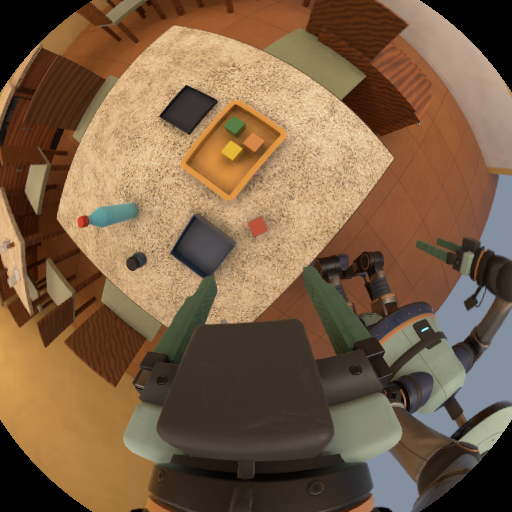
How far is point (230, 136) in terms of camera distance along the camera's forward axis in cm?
42.1

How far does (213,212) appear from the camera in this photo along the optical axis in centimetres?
49.2

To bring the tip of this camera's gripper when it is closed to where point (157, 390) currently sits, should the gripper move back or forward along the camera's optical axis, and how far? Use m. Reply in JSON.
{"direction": "back", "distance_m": 0.123}

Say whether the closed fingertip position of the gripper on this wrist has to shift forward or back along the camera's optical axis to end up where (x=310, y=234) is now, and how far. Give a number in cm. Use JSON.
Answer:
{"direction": "forward", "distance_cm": 34.1}

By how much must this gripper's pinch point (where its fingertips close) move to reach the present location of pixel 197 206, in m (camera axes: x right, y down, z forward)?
(-0.168, -0.162, 0.319)

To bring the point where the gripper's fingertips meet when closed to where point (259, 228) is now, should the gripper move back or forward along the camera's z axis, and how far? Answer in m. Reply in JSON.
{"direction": "forward", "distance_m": 0.298}

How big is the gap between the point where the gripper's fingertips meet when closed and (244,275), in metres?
0.386

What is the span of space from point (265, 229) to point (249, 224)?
1.69 inches

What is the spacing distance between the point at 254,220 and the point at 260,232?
0.114 feet

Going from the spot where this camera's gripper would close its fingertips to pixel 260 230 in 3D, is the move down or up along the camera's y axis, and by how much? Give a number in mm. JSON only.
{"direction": "up", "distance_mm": 87}

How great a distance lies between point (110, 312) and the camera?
0.952 m

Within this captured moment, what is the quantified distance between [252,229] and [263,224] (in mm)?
31

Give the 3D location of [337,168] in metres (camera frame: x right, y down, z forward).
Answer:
(0.232, -0.249, 0.445)

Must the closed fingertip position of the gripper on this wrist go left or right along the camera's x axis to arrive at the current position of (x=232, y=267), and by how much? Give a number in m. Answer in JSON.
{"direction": "left", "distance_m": 0.073}

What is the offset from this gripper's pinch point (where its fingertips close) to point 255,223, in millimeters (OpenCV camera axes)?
(-4, -105, 294)

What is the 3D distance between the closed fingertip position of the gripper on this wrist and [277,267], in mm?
378

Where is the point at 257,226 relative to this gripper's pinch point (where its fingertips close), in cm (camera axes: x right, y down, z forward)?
(0.1, -9.7, 29.6)

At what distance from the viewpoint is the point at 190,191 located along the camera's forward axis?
47.3 centimetres

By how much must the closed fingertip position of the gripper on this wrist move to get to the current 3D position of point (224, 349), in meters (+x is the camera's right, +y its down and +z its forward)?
(-0.010, 0.000, -0.128)

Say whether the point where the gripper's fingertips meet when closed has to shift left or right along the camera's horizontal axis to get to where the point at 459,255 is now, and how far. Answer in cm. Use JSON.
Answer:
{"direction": "right", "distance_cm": 37.0}
